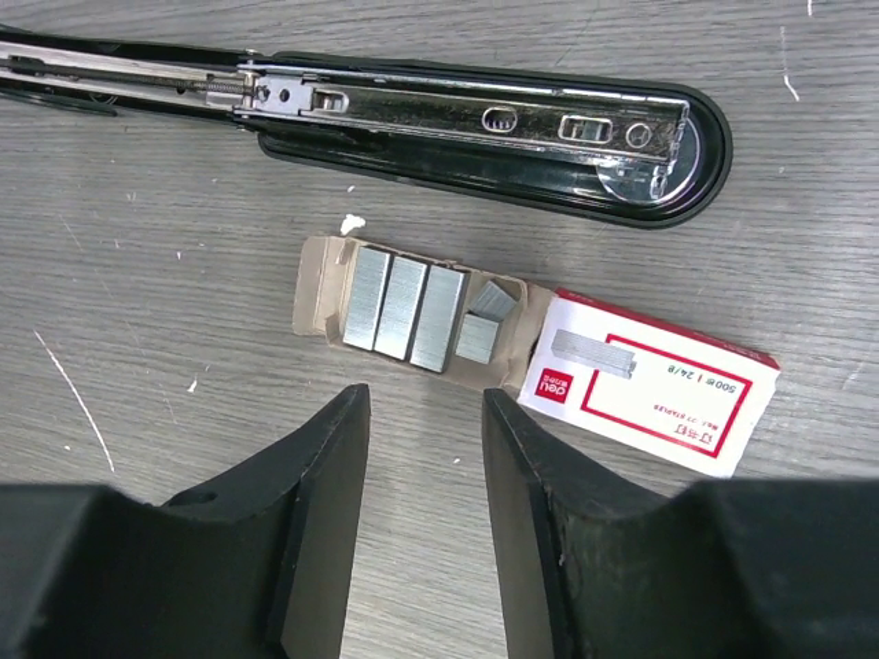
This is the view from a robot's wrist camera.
### With the gripper opened to 8 centimeters, will the red-and-white box fit between the fingers?
a: Yes
b: No
a

### From the image, estimate how long the red-and-white box really is.
a: 3.2 centimeters
b: 0.8 centimeters
c: 1.6 centimeters
d: 6.6 centimeters
d

### Can you tell how far the red-and-white box is from the camera?
a: 53.5 centimeters
b: 16.3 centimeters
c: 29.5 centimeters
d: 96.9 centimeters
b

